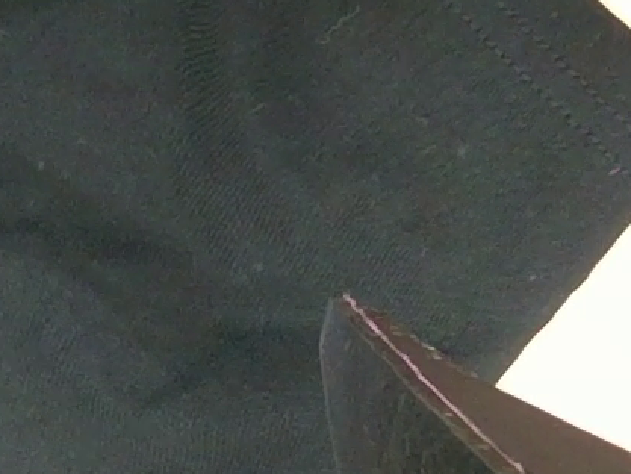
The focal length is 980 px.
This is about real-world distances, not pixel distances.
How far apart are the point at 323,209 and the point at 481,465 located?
155 millimetres

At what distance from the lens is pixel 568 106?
233 millimetres

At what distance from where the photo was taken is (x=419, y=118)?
23.3cm

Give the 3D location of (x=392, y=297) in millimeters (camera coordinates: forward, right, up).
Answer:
(248, 17, -15)

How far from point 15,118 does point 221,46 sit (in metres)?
0.054

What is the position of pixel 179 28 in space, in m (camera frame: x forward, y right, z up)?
(0.226, -0.032, 0.049)

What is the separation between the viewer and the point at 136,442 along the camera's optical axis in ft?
0.858

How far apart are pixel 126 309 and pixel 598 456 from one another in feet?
0.566

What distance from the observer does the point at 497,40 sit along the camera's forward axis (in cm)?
22.8

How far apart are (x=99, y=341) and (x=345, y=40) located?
9.9 cm

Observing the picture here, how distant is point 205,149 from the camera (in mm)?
235

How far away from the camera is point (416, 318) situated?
0.820 ft

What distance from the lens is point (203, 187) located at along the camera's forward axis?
238 mm

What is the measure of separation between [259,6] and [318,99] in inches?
1.00

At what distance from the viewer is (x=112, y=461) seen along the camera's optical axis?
0.263 metres

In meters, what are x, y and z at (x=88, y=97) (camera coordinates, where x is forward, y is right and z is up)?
(0.230, -0.055, 0.034)

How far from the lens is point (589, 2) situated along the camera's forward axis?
22.6 centimetres
